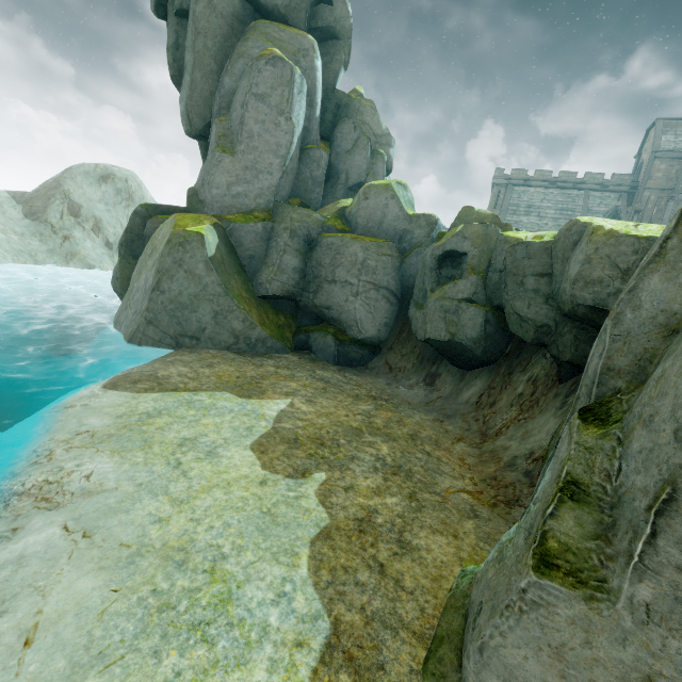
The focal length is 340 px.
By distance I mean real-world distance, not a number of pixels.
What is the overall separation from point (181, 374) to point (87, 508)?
6.30 meters

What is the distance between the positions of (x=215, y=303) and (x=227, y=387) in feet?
16.7

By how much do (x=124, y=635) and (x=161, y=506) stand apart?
6.64 ft

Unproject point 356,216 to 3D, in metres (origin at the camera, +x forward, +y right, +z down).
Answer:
(16.42, 0.74, -5.98)

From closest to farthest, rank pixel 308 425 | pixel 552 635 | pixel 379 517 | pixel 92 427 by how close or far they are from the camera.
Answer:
pixel 552 635 → pixel 379 517 → pixel 92 427 → pixel 308 425

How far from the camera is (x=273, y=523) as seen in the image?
561 centimetres

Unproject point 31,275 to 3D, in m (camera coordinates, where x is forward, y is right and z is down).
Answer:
(32.41, -29.42, -6.23)

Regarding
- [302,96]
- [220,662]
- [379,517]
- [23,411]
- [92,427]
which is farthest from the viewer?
[302,96]

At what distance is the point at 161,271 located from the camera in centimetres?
1398

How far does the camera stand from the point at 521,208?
150 ft

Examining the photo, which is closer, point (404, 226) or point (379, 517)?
point (379, 517)

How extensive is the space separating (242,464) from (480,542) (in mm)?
4721

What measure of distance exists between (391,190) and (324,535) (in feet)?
49.3

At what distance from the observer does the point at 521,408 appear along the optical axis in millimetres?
9633

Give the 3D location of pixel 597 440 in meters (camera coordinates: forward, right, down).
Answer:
(1.95, 1.46, 0.57)

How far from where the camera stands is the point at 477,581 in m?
2.44

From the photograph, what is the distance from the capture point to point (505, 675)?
188 cm

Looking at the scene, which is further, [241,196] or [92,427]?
[241,196]

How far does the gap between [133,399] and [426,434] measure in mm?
8225

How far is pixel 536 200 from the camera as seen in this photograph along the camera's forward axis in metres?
46.1

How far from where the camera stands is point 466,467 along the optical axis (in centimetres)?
859

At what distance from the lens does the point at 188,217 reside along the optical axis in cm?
1535

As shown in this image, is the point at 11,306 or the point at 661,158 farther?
the point at 661,158
